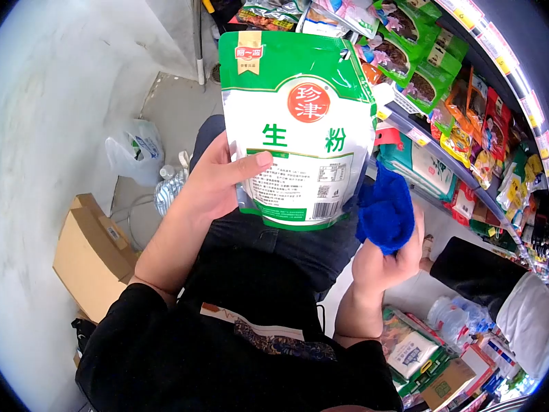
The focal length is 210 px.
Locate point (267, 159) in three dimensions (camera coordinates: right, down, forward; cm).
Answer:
(-0.7, -4.2, 18.8)

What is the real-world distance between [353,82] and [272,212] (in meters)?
0.159

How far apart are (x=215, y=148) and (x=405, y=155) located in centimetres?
78.9

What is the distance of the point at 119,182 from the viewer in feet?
3.090

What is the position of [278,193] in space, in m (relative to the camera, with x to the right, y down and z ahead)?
(0.004, -0.012, 0.216)

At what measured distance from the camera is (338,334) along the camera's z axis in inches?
13.64

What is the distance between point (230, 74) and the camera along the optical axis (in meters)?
0.150

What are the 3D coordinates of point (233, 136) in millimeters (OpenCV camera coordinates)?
(-39, -65, 190)

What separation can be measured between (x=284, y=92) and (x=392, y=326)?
1.344 m

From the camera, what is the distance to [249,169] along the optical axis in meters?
0.188

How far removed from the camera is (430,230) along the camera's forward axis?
1091mm

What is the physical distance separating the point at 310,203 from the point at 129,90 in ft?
3.313

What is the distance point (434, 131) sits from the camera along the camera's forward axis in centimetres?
42.5

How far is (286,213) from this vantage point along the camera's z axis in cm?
23.3

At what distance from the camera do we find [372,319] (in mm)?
273

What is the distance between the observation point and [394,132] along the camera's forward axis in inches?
25.10

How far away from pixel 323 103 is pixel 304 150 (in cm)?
4.6
